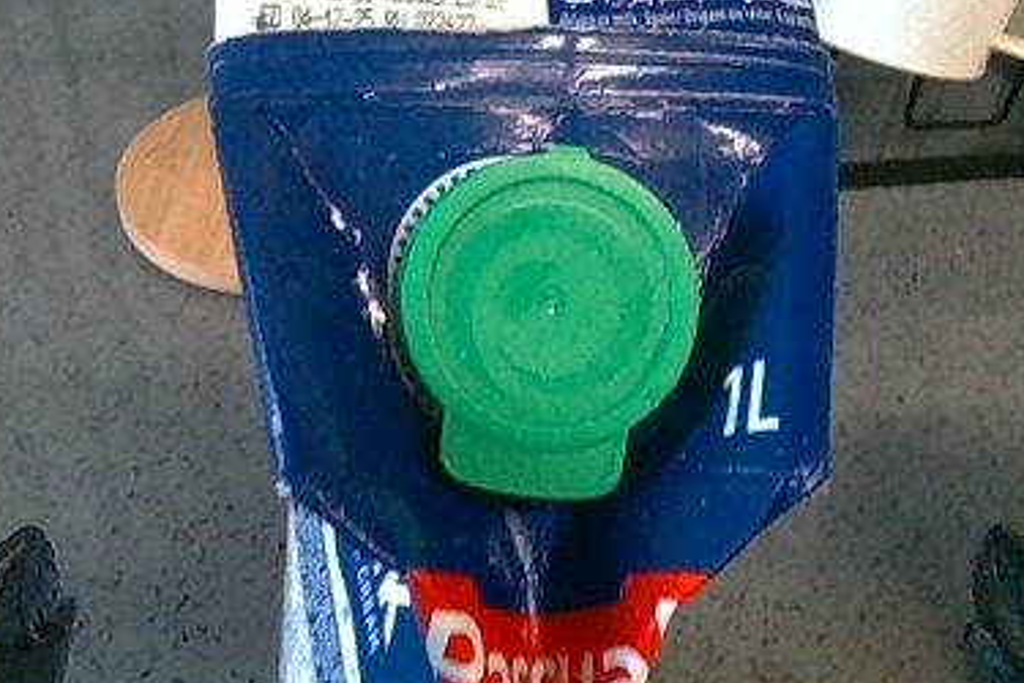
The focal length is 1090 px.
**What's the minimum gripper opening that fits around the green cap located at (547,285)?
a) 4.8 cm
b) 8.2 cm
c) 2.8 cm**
c

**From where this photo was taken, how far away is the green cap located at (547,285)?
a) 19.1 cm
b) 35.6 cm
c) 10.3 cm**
c

